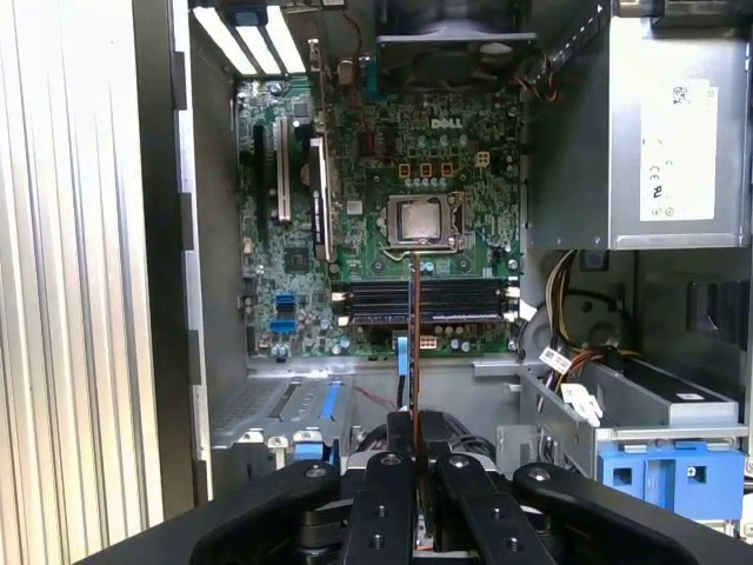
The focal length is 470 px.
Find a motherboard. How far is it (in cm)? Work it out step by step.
Location: (361, 183)
Edge pixels: (242, 219), (518, 216)
Apparent size = √((518 - 242)² + (219 - 216)²) = 276 px
Physical size ≈ 24.0 cm
Distance = focal length × physical size / apparent size = 470 × 24.0 / 276 = 40.9 cm
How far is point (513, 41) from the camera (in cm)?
26.1
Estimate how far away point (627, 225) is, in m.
0.266
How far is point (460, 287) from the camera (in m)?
0.405
